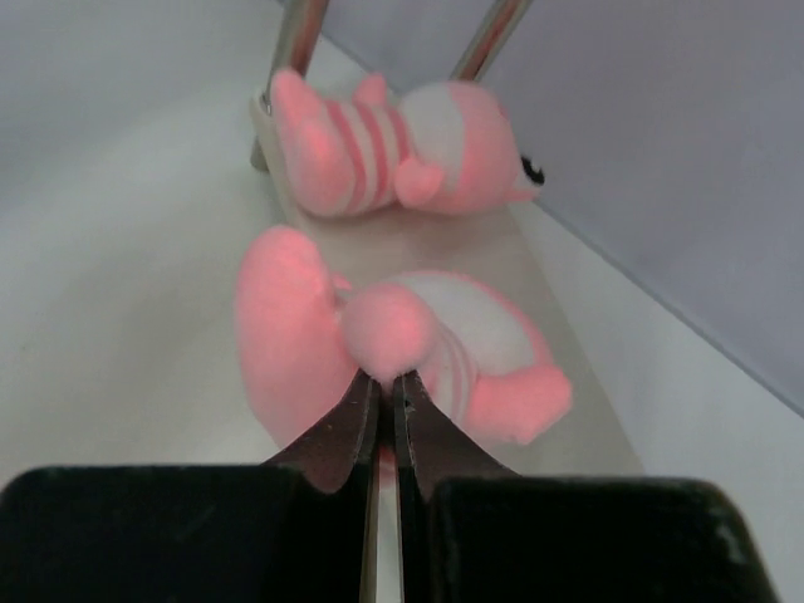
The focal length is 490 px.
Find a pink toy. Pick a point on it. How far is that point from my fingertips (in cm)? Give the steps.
Where the fingertips would meet: pixel (389, 372), depth ≈ 14.9 cm
Pink toy: pixel (440, 153), depth ≈ 32.2 cm
Ahead = object depth − fingertip depth = 32.2 − 14.9 = 17.3 cm
Right of the fingertips ≈ 2.9 cm
Down from the fingertips ≈ -12.0 cm
Distance = √(ahead² + right² + down²) = √(17.3² + 2.9² + (-12.0)²) = 21.3 cm
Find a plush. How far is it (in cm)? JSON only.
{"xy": [308, 329], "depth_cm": 15.8}
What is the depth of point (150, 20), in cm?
45.5
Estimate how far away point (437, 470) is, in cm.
7.3
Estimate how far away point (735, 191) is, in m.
0.489
